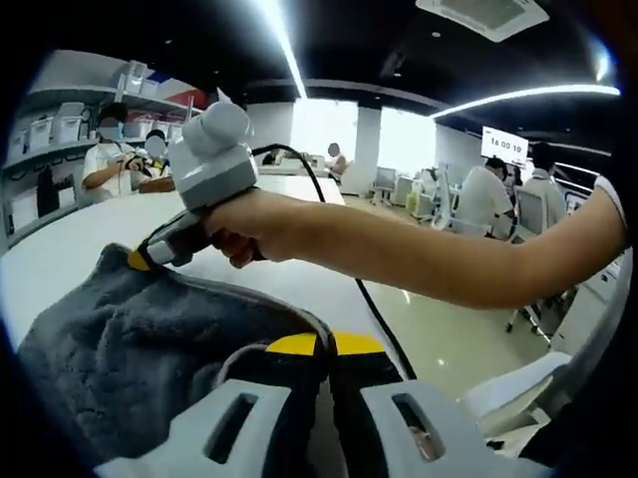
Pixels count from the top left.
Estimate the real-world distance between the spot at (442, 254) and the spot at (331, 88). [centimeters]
approx. 533.7 cm
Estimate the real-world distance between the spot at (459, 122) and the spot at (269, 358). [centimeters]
approx. 660.2 cm
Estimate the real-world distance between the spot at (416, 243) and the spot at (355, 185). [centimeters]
approx. 520.2 cm
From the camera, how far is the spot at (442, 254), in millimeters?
approx. 148 mm
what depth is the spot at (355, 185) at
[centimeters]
approx. 512.5 cm
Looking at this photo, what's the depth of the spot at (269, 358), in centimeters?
approx. 7.9 cm
